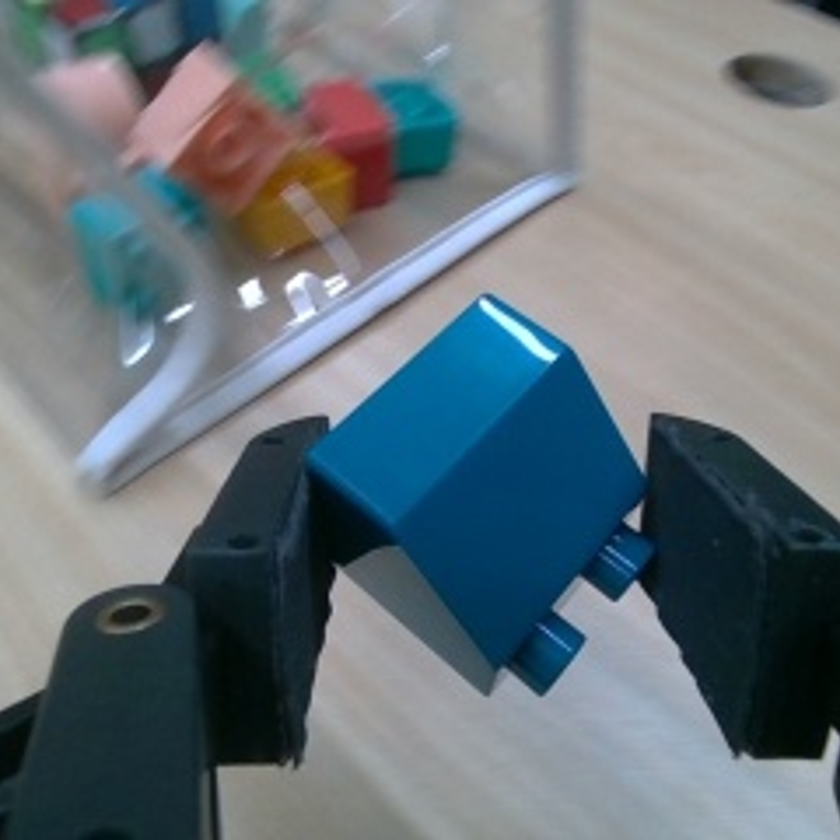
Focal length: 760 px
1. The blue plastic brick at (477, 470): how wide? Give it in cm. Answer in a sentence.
The blue plastic brick at (477, 470) measures 3.6 cm across.
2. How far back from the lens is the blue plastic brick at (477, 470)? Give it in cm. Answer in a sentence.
The blue plastic brick at (477, 470) sits 8.3 cm from the camera.
